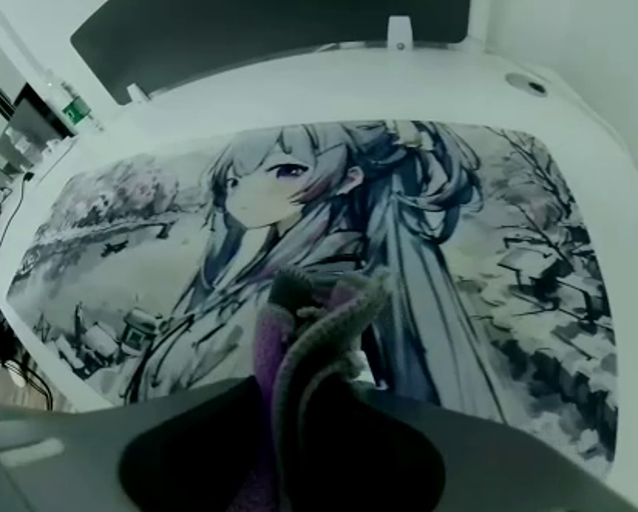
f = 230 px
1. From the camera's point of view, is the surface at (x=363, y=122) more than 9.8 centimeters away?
Yes
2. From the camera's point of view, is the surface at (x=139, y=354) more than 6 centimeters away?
Yes
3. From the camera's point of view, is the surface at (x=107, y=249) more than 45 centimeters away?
No
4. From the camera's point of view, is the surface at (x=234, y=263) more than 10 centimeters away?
Yes
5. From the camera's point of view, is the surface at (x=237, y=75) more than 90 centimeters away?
No
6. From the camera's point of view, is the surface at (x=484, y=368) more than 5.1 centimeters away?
Yes
